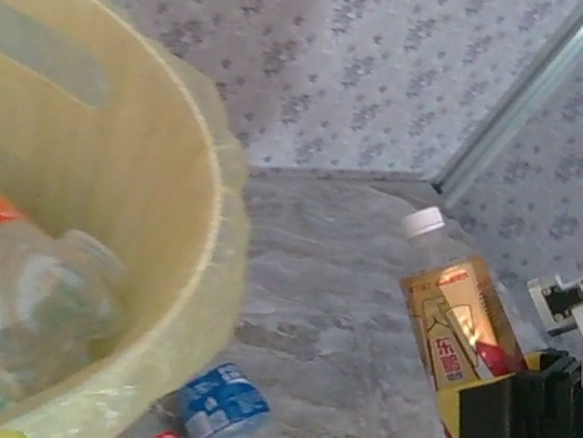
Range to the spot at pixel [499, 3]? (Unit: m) 0.726 m
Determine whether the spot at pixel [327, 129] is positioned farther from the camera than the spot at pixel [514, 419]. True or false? true
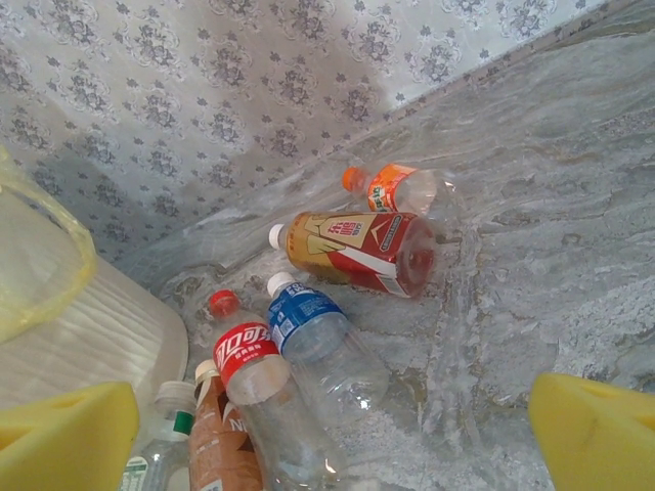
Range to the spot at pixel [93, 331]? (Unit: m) 0.365 m
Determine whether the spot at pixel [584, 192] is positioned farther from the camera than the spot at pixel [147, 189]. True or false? false
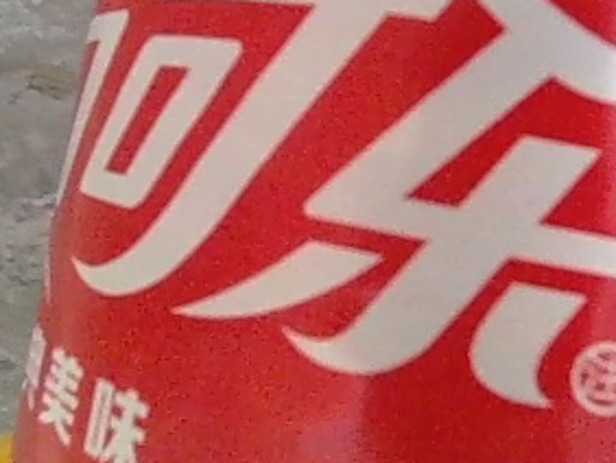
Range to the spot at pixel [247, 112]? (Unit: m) 0.050 m
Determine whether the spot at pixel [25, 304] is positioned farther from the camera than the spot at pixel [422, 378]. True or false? true
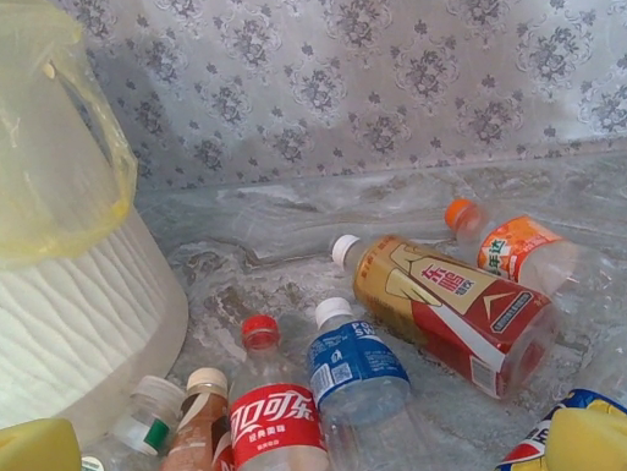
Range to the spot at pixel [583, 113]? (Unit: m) 0.480 m
